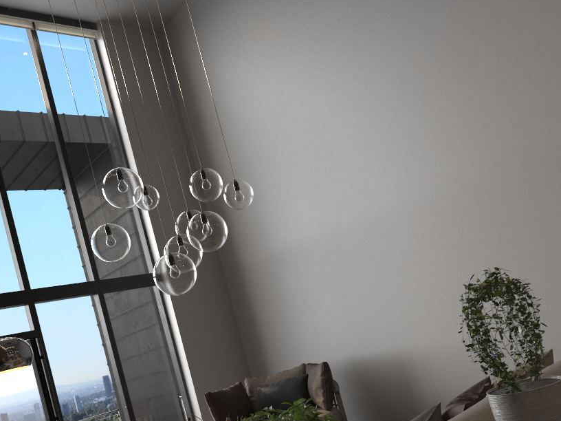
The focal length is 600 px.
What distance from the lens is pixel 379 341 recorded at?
652cm

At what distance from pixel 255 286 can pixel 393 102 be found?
3007 mm

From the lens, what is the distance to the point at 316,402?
6.17 m

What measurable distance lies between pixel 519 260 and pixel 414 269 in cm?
109

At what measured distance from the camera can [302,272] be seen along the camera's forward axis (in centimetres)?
733

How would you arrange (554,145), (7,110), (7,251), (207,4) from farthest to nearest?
(207,4), (7,110), (7,251), (554,145)

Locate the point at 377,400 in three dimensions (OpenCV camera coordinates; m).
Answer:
(1.10, 2.12, 6.56)

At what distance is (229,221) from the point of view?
27.1 feet

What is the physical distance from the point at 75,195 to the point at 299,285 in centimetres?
298

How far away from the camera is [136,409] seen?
7124 mm

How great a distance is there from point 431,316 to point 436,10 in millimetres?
2876

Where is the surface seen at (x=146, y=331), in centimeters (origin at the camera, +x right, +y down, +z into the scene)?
(-173, 154, 761)

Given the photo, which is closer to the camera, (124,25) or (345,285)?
(345,285)

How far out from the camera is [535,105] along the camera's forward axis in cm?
532

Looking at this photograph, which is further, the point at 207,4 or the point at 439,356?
the point at 207,4

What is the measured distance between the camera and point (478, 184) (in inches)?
224

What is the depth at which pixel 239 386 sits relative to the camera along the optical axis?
6.74m

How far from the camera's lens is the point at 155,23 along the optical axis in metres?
8.96

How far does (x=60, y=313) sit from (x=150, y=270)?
137 centimetres

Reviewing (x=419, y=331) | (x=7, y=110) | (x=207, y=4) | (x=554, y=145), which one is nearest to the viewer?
(x=554, y=145)

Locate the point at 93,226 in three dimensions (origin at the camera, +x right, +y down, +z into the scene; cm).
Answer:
(-237, 21, 765)

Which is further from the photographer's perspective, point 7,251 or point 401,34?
point 7,251

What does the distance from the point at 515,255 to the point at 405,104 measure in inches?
72.8
